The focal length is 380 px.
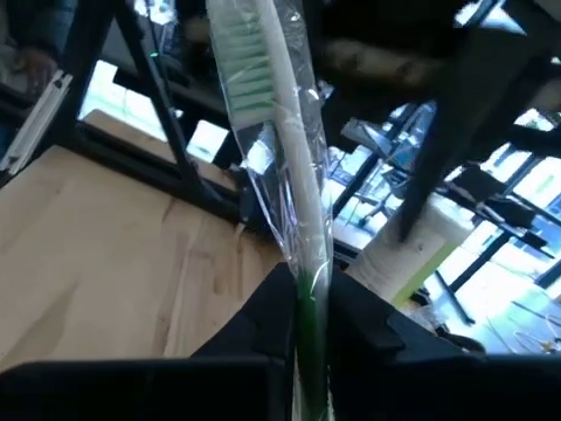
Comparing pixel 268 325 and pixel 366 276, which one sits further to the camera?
pixel 366 276

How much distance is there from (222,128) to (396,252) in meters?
0.575

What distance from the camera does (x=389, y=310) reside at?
0.246 feet

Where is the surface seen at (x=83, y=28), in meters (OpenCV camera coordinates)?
(-0.250, -0.231, 0.471)

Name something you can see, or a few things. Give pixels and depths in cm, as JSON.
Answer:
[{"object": "wrapped toothbrush", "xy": [270, 129], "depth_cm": 9.6}]

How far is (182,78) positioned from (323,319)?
89.1 cm

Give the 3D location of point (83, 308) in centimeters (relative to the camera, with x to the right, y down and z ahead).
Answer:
(-19.2, 9.5, 36.2)

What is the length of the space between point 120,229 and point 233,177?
31.9 cm

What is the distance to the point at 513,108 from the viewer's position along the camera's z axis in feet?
0.449

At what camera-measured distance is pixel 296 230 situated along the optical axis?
9.2cm

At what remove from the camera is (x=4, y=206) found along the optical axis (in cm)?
40.7

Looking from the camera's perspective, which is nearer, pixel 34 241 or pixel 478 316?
pixel 34 241

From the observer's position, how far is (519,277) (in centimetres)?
424.9

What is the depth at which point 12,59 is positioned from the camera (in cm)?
110.8

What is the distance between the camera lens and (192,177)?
23.84 inches

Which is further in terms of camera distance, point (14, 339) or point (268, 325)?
point (14, 339)

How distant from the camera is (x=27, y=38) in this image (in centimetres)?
111.3

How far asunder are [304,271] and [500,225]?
301.5cm
